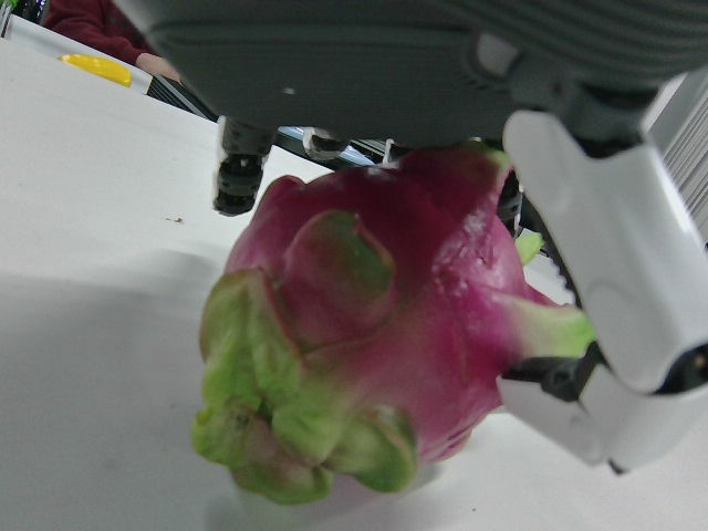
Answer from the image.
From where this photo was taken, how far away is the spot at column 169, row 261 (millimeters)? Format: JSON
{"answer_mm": 248}
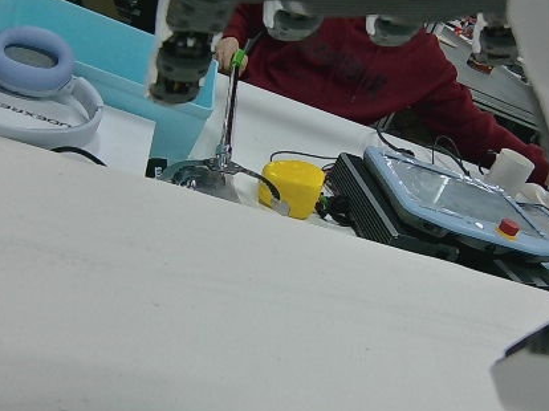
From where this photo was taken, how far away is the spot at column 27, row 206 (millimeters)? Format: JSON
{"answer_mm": 535}
